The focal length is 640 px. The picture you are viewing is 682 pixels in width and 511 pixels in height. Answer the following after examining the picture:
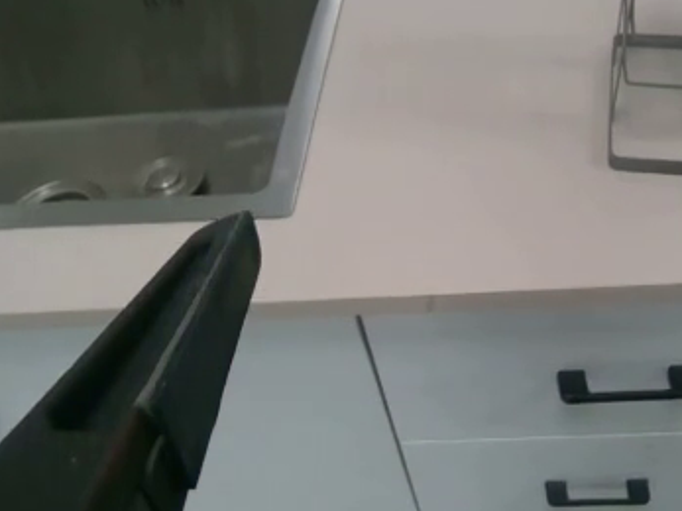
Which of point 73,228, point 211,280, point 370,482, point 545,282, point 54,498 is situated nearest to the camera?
point 54,498

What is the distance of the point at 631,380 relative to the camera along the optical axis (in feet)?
1.500

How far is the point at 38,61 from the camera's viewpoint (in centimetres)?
82.8

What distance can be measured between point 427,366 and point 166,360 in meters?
0.382

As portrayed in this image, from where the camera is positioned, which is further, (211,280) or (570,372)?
(570,372)

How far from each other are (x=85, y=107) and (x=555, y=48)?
598mm

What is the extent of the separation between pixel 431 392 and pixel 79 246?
266 millimetres

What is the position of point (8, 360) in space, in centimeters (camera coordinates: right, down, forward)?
(-22.8, 7.4, 49.2)

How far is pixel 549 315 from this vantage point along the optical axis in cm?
39.7

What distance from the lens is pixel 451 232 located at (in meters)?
0.404

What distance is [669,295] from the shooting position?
35.4cm

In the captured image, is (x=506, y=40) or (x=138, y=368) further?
(x=506, y=40)

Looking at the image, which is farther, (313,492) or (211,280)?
(313,492)

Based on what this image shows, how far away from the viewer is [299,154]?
476 millimetres

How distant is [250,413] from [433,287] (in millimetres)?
229

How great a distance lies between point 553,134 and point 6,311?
1.236 ft

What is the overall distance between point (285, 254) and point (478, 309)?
127mm

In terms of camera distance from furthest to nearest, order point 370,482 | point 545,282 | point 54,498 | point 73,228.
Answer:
point 370,482, point 73,228, point 545,282, point 54,498

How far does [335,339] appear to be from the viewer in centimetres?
43.8

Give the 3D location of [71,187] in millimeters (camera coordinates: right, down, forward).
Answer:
(-302, -78, 796)

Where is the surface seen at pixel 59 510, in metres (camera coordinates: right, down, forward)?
(-0.029, 0.027, 0.073)

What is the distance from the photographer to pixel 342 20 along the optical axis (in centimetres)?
59.9

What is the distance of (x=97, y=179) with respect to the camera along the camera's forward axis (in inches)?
31.55
